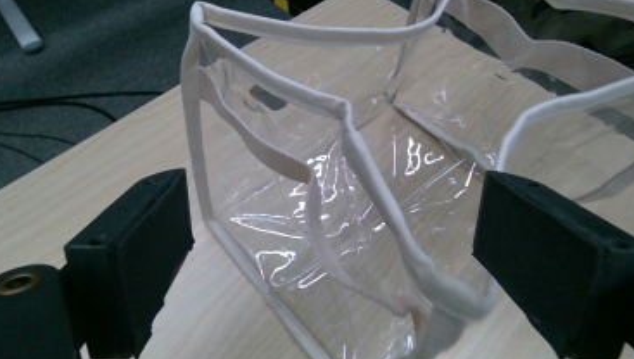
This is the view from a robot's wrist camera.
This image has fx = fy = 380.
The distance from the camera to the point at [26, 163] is 107.3cm.
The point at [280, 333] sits 29.6cm from the camera.
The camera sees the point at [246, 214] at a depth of 34.6cm.
